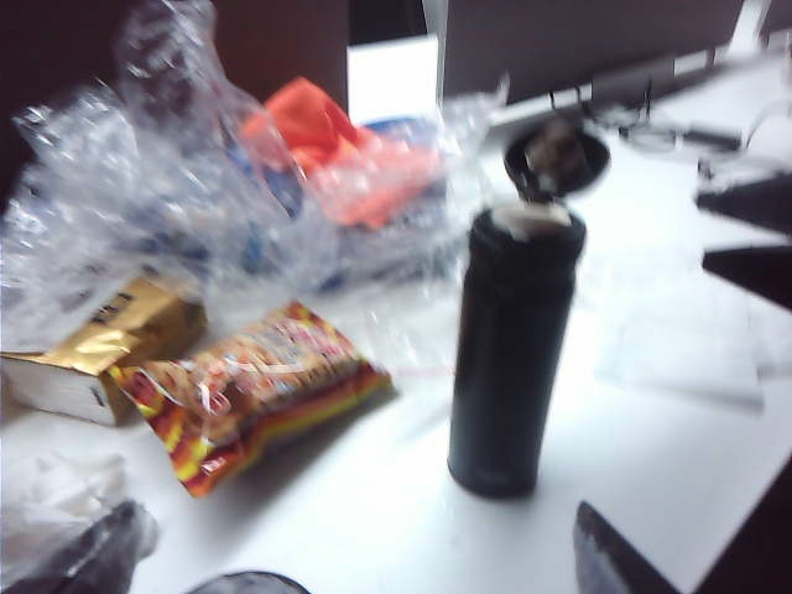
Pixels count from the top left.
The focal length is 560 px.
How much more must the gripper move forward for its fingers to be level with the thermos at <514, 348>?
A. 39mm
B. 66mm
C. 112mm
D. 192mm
D.
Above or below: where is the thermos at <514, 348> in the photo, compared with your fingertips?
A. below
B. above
B.
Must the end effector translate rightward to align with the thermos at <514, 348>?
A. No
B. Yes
B.
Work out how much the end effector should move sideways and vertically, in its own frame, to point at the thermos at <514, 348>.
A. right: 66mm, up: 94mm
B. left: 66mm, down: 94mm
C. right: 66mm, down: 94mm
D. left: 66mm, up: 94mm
C.
